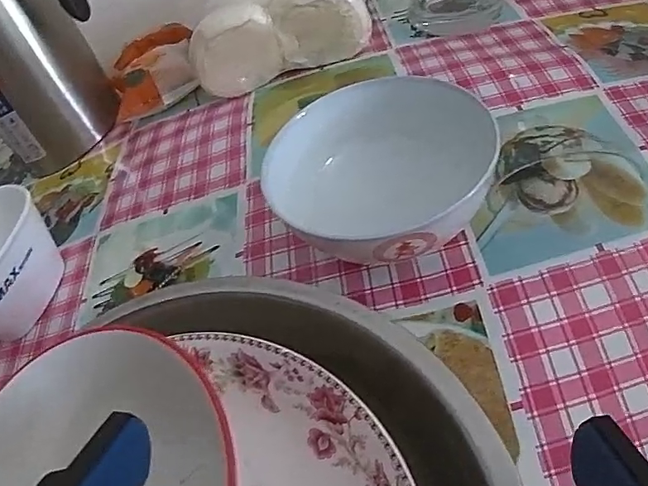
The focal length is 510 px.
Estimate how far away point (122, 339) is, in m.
0.14
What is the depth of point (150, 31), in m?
0.47
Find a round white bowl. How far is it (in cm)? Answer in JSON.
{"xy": [381, 167], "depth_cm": 25.8}
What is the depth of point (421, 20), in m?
0.40
